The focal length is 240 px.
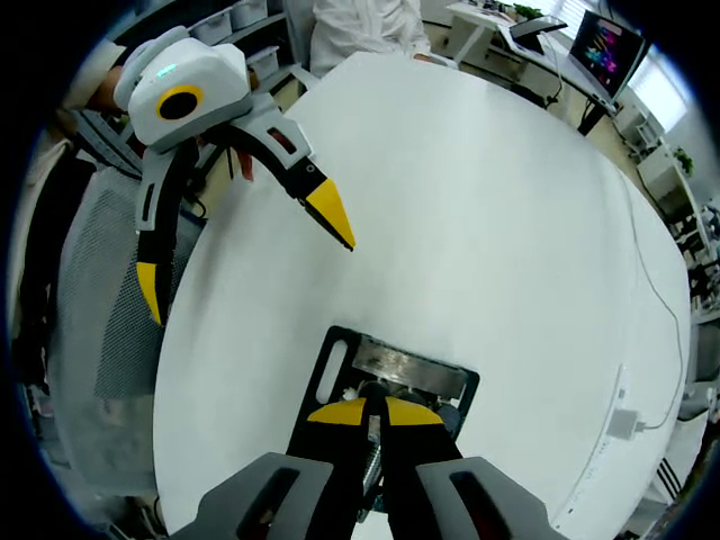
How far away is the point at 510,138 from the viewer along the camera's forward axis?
24.9cm

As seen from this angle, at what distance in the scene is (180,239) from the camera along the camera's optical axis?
8.08 inches

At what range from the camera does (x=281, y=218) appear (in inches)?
8.52

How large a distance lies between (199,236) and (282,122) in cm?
18.2

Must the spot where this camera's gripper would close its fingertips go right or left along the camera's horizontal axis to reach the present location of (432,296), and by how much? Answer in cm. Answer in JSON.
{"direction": "right", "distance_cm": 4.9}

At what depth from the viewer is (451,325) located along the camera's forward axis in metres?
0.20

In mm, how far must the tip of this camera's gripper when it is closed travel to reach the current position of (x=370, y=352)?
31

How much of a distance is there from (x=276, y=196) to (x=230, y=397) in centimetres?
20.6

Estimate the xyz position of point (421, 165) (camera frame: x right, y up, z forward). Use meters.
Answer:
(0.055, 0.132, 0.231)

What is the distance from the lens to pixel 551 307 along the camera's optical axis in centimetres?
20.0

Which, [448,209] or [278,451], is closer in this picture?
[278,451]

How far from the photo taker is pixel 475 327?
196mm

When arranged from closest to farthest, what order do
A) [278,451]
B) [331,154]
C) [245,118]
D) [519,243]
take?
[245,118] < [278,451] < [519,243] < [331,154]

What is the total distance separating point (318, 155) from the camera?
0.23 metres

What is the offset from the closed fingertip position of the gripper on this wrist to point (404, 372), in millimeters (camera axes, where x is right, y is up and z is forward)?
(18, 7, 21)

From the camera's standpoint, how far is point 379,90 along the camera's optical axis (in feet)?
0.87

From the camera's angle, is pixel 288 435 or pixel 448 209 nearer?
pixel 288 435

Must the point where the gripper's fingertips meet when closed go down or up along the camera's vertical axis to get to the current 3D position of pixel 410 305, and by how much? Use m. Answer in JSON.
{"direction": "up", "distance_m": 0.047}

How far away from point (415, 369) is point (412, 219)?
0.448 ft

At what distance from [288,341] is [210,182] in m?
1.38

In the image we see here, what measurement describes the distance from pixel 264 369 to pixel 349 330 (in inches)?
3.33

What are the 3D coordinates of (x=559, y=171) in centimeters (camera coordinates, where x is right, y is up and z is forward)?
(28.3, 17.4, 24.1)

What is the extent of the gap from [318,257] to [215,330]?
125 mm

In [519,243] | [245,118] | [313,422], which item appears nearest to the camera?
[313,422]

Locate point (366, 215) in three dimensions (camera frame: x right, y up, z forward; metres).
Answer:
(-0.004, 0.068, 0.217)

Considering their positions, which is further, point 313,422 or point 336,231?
point 336,231

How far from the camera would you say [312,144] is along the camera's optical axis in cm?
23.8
